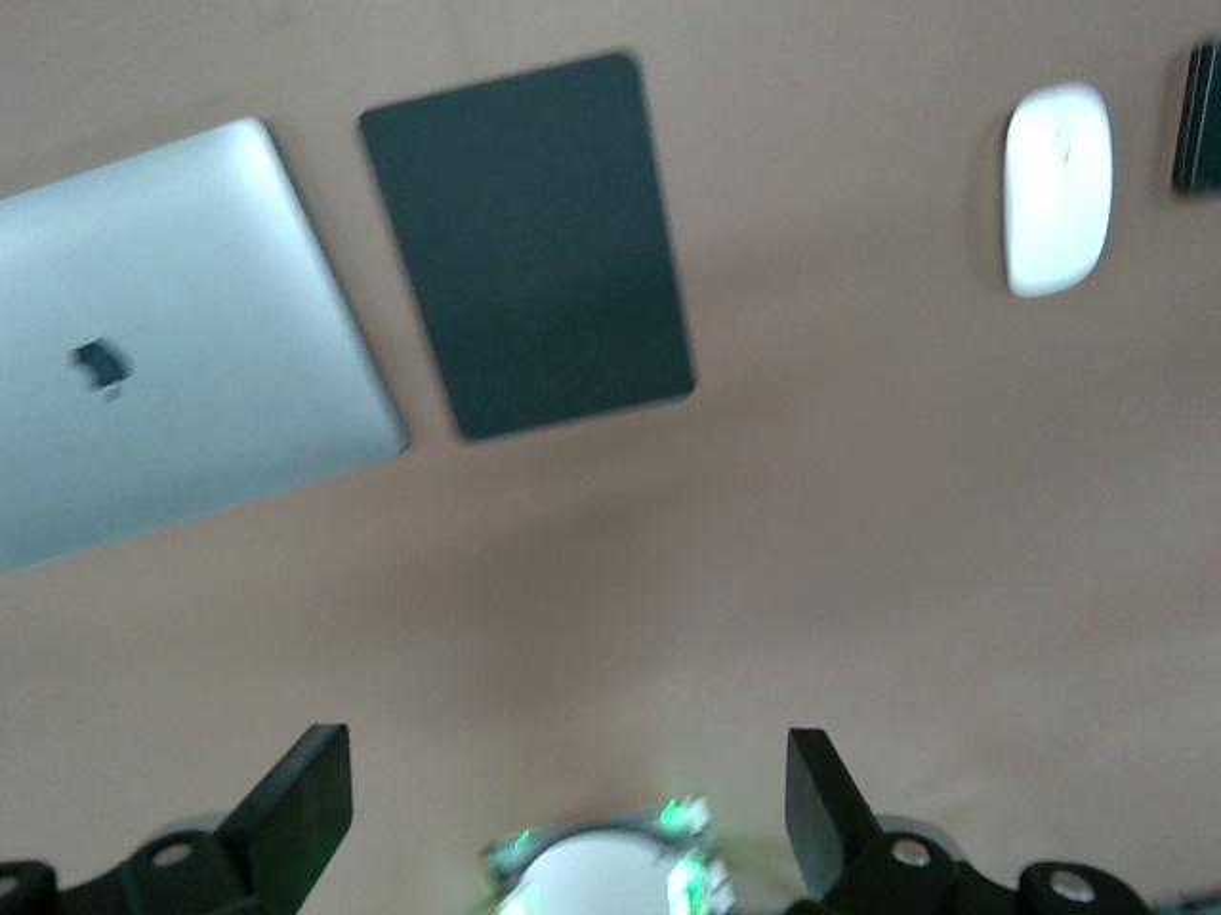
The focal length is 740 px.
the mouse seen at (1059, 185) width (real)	64mm
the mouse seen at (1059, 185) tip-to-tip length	121mm
